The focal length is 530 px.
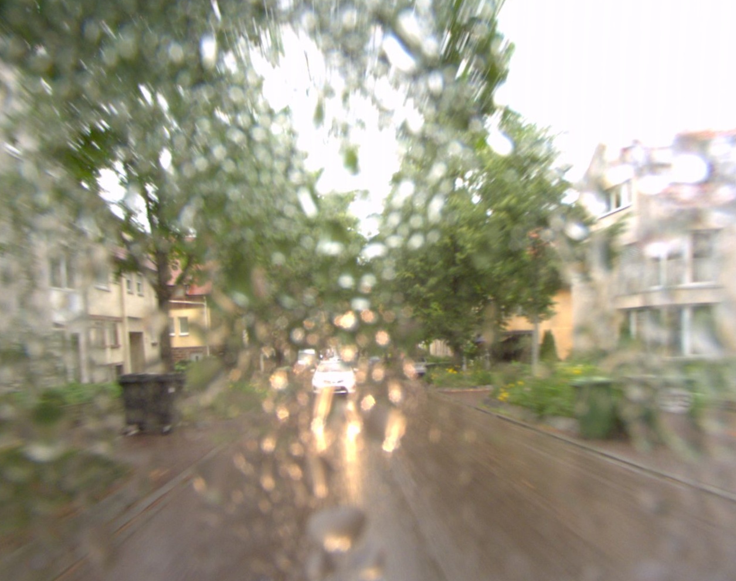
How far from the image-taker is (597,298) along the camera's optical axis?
26.8 m

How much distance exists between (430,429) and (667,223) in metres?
14.9

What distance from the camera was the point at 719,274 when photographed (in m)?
21.3

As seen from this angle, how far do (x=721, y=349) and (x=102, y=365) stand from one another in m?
24.7

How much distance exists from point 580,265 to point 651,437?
291 inches

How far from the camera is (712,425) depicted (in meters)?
9.31

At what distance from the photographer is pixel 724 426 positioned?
10.8 m

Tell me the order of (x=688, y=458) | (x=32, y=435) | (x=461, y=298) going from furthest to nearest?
(x=461, y=298) > (x=32, y=435) > (x=688, y=458)

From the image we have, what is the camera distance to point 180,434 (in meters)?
11.4

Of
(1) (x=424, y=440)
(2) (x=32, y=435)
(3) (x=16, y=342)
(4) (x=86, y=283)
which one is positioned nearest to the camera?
(1) (x=424, y=440)

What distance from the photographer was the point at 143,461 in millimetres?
8463

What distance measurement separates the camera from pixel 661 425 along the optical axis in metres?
8.27

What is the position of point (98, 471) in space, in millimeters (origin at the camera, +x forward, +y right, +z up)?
(6234, -3423, -2262)

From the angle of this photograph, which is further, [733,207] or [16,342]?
[733,207]

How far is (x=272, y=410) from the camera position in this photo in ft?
54.4

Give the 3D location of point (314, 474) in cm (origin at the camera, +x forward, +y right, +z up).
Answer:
(732, -81, -265)

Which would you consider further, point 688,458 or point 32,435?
point 32,435

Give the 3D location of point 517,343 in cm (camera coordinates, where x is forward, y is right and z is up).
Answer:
(3511, 944, -360)

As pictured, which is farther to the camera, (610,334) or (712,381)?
(610,334)

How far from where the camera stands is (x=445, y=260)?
23.6m

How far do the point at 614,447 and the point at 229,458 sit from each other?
654cm

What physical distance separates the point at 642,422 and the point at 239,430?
8289mm

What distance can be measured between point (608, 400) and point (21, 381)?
45.1ft
